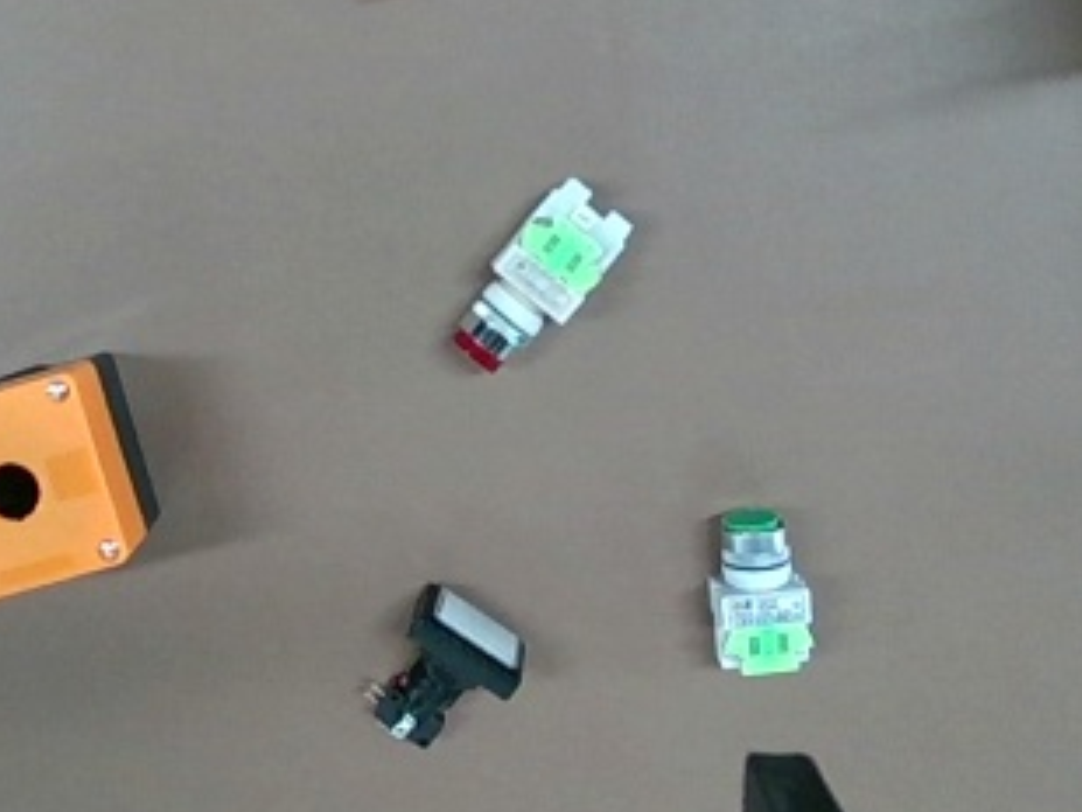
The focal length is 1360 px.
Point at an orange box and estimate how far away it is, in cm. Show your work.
Pixel: (26, 470)
Opposite edges: (1, 382), (59, 580)
Size in the image = √((59 − 1)² + (580 − 382)²) = 206 px
True size ≈ 7.9 cm
Distance from the camera = focal length × true size ÷ size in the image = 1360 × 7.9 ÷ 206 = 52.2 cm
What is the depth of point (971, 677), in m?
0.58
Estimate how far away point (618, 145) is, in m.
0.56
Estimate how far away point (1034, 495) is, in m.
0.58
